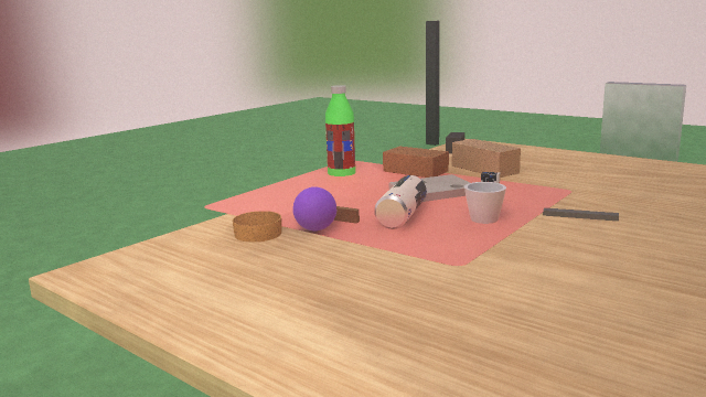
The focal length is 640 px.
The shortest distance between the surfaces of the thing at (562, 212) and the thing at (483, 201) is 70mm.
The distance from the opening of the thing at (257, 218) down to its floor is 23mm.
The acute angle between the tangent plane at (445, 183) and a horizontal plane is 0 deg.
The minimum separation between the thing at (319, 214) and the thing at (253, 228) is 18mm.
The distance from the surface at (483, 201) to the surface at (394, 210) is 136mm.
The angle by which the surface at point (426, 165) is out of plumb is 0 deg.
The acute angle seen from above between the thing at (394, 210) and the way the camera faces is 20 deg.
